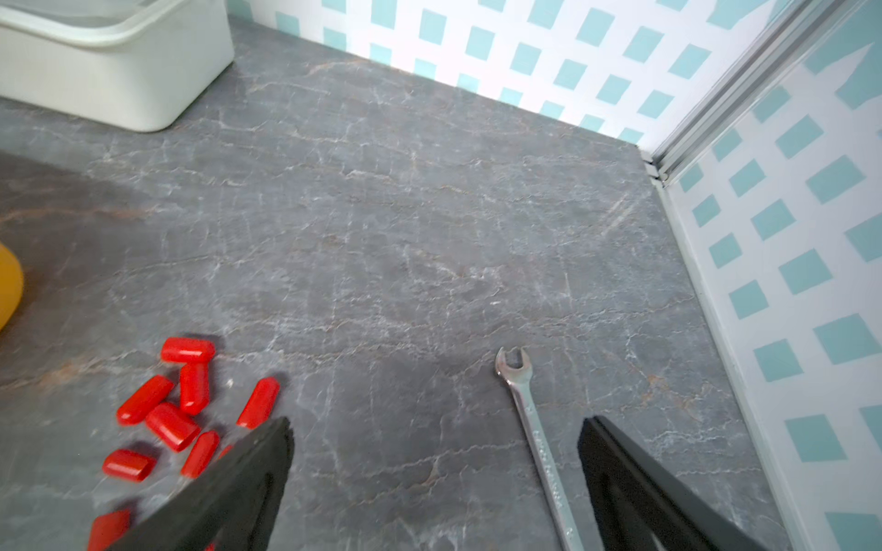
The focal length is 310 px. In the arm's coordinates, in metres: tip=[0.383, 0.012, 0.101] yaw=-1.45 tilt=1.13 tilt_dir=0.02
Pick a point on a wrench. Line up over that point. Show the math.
Wrench: pixel (530, 419)
Where the gripper would land: (398, 476)
Error right in the image ≈ 0.080 m
Error up in the image ≈ 0.031 m
Image right, in the arm's axes = (cos(yaw), sin(yaw)) = (cos(-1.45), sin(-1.45)) = (0.121, -0.993)
Image up, in the arm's axes = (-sin(yaw), cos(yaw)) = (0.993, 0.121)
Move = error right × image right + error up × image up = 0.080 × (0.121, -0.993) + 0.031 × (0.993, 0.121) = (0.040, -0.076) m
New position = tip + move = (0.383, 0.012) + (0.040, -0.076) = (0.423, -0.064) m
Distance to move = √(0.040² + (-0.076)²) = 0.086 m
Lined up before the move (within 0.02 m)? 0.086 ≥ 0.02, so no
